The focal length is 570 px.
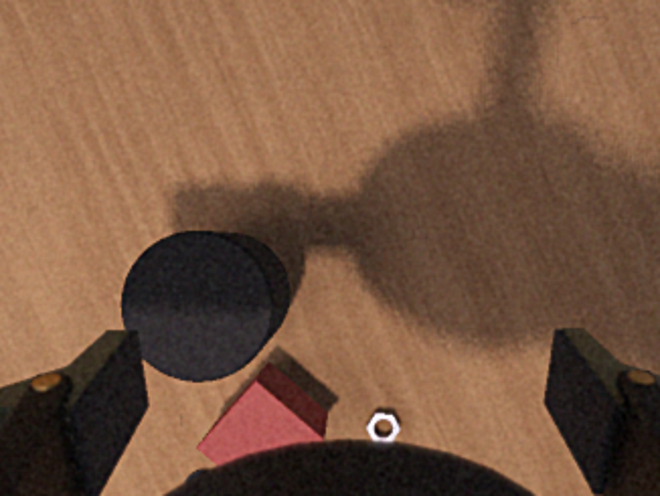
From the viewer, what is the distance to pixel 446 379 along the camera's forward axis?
256 millimetres

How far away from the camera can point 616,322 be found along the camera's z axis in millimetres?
253

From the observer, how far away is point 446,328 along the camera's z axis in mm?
256

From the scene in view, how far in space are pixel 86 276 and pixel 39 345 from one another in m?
0.04

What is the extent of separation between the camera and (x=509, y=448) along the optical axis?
0.26m

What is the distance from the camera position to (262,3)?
0.846 ft

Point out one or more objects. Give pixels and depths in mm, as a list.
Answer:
- cylinder [205, 302]: 205 mm
- cube [264, 420]: 224 mm
- nut [383, 436]: 254 mm

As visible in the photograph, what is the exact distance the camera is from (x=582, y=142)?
25.3 centimetres

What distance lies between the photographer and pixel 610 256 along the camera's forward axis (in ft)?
0.83

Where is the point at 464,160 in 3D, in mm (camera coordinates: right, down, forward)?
(60, -39, 255)

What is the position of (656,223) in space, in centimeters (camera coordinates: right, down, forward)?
(14.8, -1.1, 25.2)

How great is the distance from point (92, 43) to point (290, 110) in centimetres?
9.0

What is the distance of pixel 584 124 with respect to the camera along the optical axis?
253 millimetres
